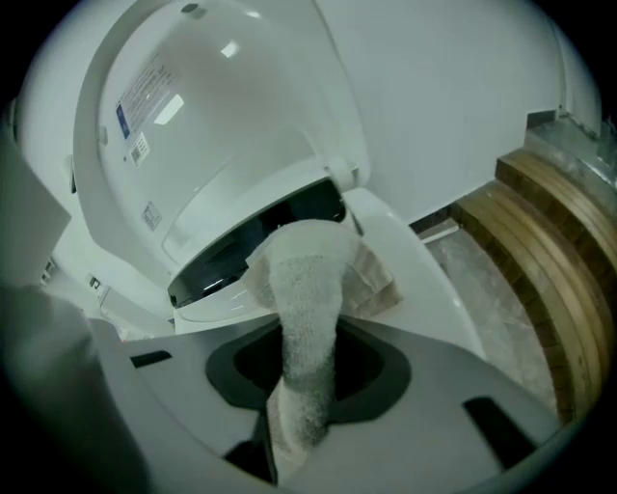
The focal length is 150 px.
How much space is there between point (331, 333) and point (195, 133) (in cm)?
24.9

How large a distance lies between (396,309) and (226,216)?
0.209 meters

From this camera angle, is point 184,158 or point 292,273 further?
point 184,158

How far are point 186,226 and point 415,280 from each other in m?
0.298

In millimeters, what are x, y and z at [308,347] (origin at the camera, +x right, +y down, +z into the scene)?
(0, 63, 78)

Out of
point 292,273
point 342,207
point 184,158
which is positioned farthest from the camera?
point 184,158

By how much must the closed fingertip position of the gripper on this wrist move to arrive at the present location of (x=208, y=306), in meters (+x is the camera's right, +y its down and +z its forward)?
(-0.117, 0.024, 0.044)

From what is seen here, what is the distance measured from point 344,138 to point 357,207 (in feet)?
0.222

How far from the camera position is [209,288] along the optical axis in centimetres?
14.4

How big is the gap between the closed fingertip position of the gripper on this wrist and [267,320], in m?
0.029

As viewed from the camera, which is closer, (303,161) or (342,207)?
(342,207)

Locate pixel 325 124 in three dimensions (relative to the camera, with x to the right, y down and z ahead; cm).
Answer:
(1.5, -11.7, 12.0)

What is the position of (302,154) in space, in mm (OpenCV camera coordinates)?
(-9, -103, 154)

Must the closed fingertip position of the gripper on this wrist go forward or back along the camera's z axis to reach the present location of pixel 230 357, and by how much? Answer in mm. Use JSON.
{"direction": "back", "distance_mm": 59}

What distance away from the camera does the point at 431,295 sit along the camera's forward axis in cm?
7.9

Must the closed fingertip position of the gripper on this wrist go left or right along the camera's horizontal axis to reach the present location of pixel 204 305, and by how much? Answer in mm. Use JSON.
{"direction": "left", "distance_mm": 123}

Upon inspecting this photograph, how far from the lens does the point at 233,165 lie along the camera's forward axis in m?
0.154

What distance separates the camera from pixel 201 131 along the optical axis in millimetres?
127

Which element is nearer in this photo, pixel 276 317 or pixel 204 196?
pixel 276 317

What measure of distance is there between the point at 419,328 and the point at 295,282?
0.287 ft

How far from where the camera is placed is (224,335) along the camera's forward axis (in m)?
0.062

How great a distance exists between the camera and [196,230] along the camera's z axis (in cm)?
20.2

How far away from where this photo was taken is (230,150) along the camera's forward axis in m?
0.143

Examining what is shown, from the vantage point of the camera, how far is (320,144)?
140 millimetres

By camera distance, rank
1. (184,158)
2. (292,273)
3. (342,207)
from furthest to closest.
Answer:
(184,158) > (342,207) > (292,273)

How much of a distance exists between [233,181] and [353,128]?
150mm

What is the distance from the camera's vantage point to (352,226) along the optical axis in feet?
0.387
